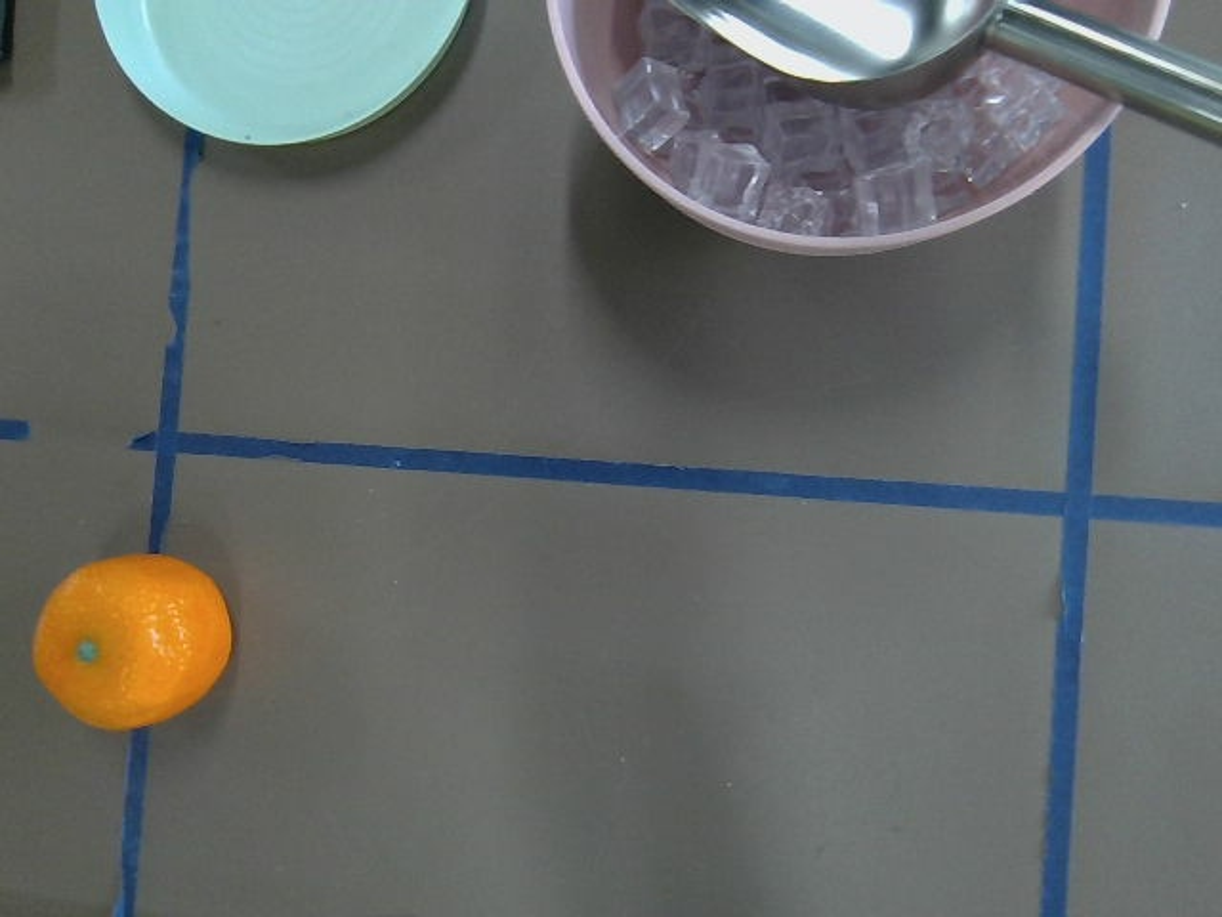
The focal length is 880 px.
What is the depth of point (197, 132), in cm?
41.7
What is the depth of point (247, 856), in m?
0.401
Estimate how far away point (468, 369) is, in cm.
39.6
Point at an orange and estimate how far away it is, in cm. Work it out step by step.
Location: (134, 639)
Opposite edges: (115, 559), (148, 724)
Apparent span = sqrt((148 - 115)^2 + (724 - 559)^2) = 168 px
Actual span ≈ 7.0 cm
Depth = focal length * actual span / apparent span = 880 * 7.0 / 168 = 36.7 cm
